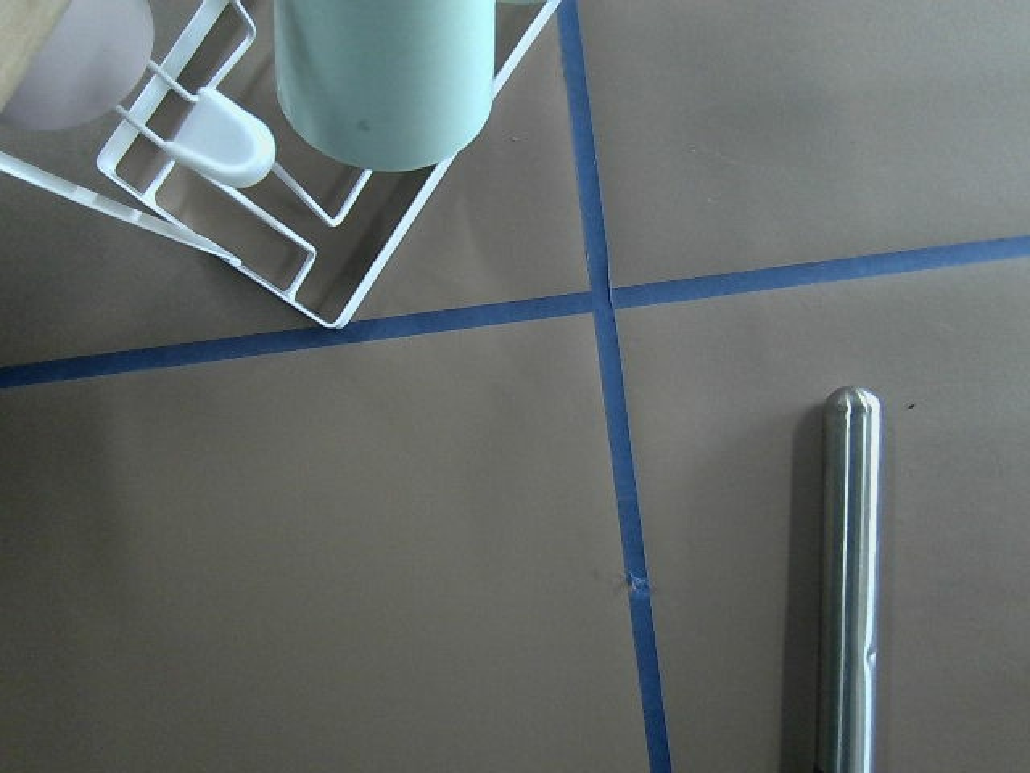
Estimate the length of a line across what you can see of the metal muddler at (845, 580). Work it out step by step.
Real span ≈ 2.3 cm
Edges: (822, 580), (875, 581)
Span in pixels = √((875 - 822)² + (581 - 580)²) = 53 px
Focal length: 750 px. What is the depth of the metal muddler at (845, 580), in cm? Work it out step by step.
Distance from the camera = focal length × real span / span in pixels = 750 × 2.3 / 53 = 32.5 cm
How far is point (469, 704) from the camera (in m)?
0.352
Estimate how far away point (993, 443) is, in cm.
34.7
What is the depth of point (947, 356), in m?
0.346
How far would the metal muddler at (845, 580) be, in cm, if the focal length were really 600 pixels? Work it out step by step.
Distance from the camera = focal length × real span / span in pixels = 600 × 2.3 / 53 = 26.0 cm
